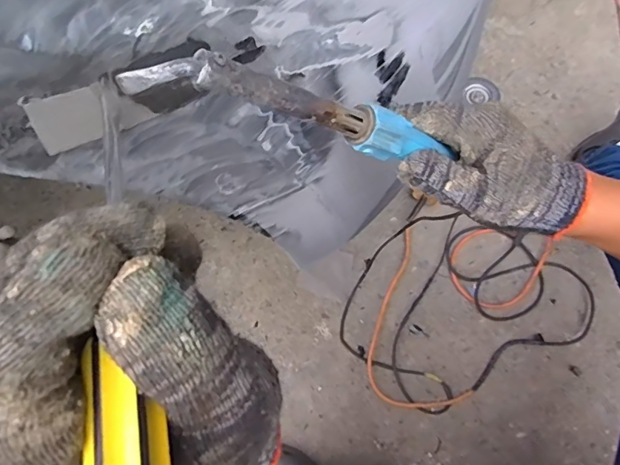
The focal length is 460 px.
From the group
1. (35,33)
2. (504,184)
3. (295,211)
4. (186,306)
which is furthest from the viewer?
(295,211)

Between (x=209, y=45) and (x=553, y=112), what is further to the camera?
(x=553, y=112)

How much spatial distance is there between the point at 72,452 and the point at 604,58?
1348 millimetres

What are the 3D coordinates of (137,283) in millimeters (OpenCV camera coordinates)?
(-44, 13, 117)

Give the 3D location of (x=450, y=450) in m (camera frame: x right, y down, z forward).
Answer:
(0.235, 0.366, 0.754)

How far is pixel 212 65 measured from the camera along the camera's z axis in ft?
0.620

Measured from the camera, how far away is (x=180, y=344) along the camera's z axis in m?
0.116

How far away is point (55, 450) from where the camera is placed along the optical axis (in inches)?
4.34

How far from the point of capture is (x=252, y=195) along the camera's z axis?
0.306 metres

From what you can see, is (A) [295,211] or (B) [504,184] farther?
(A) [295,211]

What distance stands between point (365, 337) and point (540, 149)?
610 millimetres

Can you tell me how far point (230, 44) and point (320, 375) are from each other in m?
0.691

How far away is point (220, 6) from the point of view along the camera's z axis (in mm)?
197

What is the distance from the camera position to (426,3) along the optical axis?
300mm

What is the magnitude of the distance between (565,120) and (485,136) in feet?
3.011

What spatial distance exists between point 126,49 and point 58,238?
3.97 inches

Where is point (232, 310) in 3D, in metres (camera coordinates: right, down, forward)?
(-0.145, 0.148, 0.869)

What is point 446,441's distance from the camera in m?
0.760

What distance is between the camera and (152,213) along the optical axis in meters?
0.141

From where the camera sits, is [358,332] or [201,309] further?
[358,332]

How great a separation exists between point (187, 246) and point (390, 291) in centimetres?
73.2

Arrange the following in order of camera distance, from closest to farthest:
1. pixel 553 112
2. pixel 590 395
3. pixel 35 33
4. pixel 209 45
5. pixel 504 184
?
pixel 35 33 → pixel 209 45 → pixel 504 184 → pixel 590 395 → pixel 553 112

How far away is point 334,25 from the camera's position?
0.246 m
